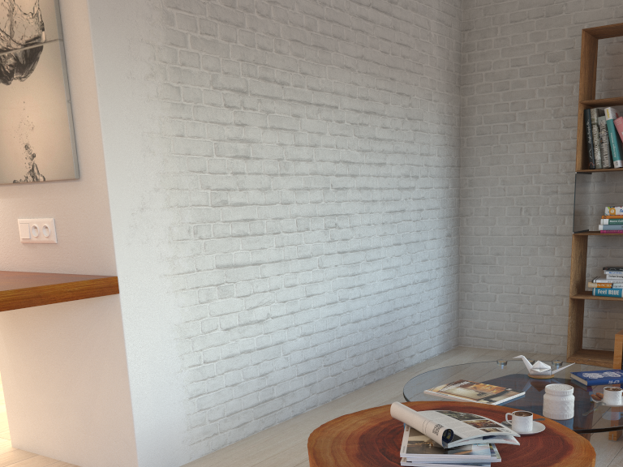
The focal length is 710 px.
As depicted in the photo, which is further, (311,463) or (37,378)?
(37,378)

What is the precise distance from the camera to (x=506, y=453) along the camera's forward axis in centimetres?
199

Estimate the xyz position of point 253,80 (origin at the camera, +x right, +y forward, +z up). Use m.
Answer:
(-0.28, 3.70, 0.73)

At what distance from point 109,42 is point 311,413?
214cm

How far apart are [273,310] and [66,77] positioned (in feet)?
4.82

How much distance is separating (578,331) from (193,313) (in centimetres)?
297

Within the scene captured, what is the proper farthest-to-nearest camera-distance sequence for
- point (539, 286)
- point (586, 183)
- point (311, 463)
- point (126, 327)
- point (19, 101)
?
point (539, 286), point (586, 183), point (19, 101), point (126, 327), point (311, 463)

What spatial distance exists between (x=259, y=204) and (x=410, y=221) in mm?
1605

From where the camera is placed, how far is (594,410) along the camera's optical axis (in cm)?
248

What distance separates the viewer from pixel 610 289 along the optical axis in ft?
15.3

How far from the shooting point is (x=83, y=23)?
2.97 meters

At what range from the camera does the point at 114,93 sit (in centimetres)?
303

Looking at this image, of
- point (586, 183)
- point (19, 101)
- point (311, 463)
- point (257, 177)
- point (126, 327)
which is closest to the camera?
point (311, 463)

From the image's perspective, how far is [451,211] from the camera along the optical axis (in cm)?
553

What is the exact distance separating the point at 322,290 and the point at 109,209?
60.0 inches

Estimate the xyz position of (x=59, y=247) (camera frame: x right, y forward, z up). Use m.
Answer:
(-1.10, 3.20, -0.07)

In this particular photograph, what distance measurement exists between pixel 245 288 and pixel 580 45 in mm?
3039

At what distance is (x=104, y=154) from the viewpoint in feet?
9.75

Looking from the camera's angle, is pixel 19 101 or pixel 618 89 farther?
pixel 618 89

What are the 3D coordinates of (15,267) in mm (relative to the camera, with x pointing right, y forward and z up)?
(-1387, 3420, -169)

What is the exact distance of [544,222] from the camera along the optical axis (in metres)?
5.26

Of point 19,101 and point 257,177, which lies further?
point 257,177

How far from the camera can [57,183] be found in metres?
3.17
